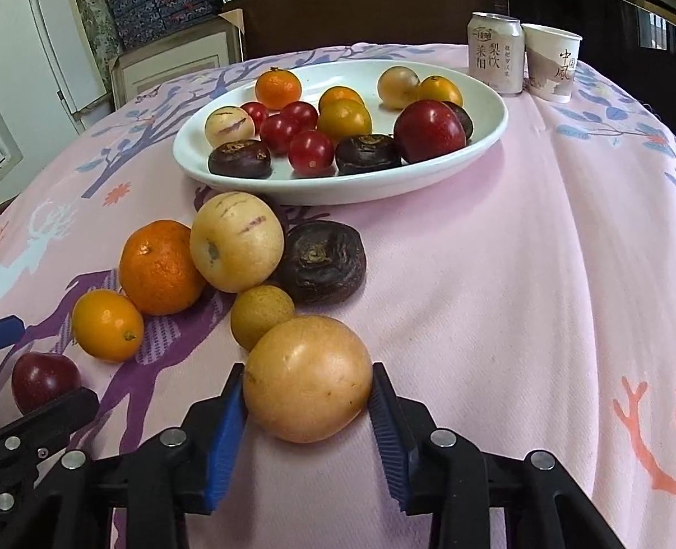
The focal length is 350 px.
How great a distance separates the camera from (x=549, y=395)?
0.361 ft

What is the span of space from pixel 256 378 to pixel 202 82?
1.810ft

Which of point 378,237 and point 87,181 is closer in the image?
point 378,237

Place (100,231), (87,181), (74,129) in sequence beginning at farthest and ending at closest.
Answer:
(74,129) > (87,181) > (100,231)

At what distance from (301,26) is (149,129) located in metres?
0.84

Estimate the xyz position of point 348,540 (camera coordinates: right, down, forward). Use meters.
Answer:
(0.006, 0.088, 0.089)

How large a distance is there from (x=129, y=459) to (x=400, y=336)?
0.363ft

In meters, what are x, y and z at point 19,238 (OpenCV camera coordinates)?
(-0.332, -0.042, 0.245)

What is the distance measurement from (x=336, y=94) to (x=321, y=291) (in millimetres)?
173

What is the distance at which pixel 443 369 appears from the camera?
12.8 centimetres

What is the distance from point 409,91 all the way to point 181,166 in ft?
0.62

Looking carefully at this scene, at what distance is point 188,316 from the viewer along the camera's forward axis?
0.16 m

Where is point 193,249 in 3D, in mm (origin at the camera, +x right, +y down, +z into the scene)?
(-61, -11, 136)

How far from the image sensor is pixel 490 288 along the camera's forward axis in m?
0.15

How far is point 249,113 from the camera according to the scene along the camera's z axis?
10.24 inches

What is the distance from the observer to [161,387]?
0.14 meters

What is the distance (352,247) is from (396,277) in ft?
0.09

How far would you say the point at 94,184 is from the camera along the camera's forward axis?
0.30 m

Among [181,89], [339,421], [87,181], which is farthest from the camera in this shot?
[181,89]

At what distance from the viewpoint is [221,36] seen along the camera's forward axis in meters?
0.94

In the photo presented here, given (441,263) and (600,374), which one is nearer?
(600,374)

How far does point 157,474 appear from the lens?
5.7 centimetres

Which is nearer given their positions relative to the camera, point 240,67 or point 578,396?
point 578,396
